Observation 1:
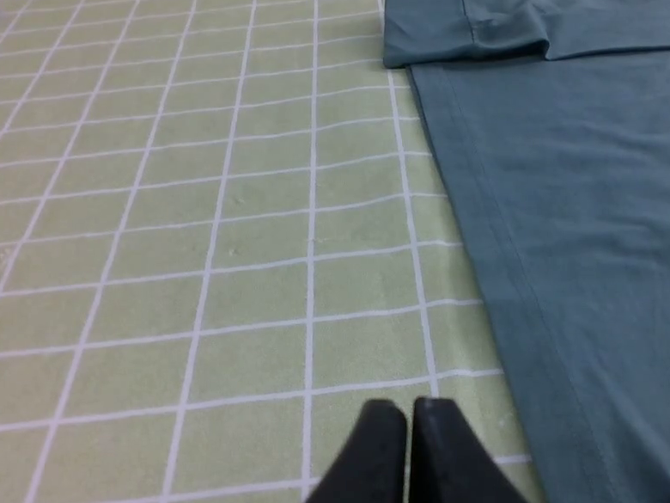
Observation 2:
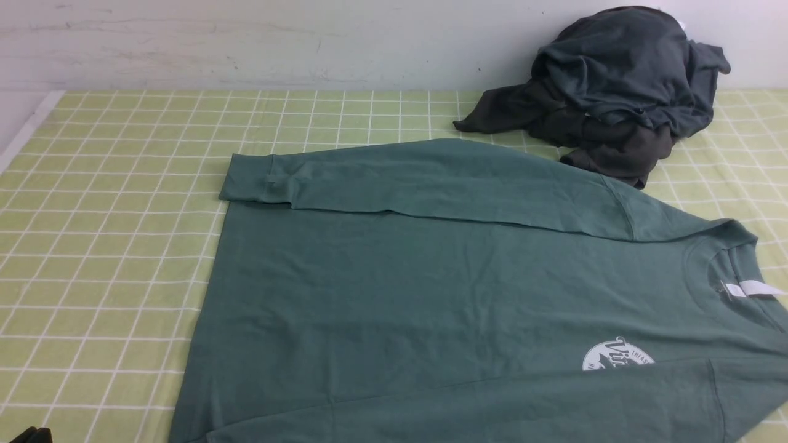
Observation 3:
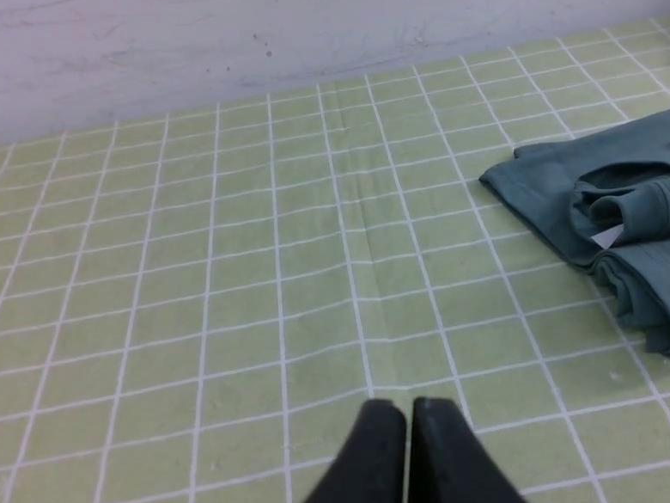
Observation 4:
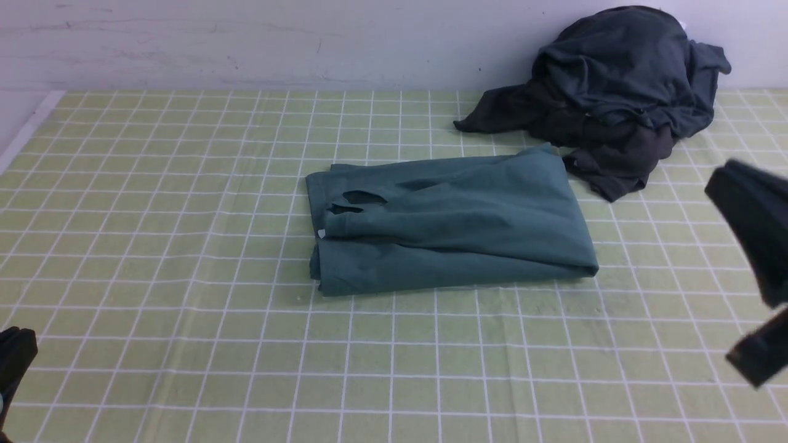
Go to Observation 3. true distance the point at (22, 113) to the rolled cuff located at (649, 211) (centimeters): 58
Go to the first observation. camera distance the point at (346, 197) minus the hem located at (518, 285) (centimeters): 7
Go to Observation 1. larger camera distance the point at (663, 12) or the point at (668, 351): point at (663, 12)
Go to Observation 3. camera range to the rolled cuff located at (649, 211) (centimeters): 42
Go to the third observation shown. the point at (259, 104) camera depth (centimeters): 73
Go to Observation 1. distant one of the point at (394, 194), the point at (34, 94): point at (34, 94)
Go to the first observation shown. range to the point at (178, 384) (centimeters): 31
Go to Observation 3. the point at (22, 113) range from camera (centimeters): 75
